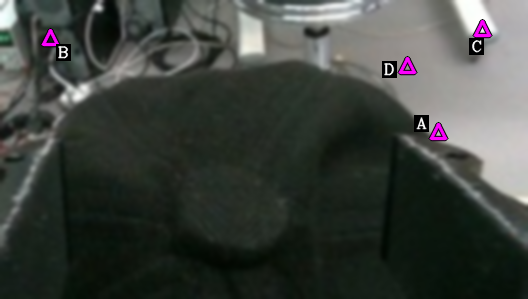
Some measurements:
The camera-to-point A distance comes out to 1.42 m.
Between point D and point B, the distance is 0.95 m.
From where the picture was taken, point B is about 1.58 m away.
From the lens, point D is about 1.61 m away.
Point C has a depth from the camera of 1.56 m.
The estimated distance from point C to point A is 0.32 m.
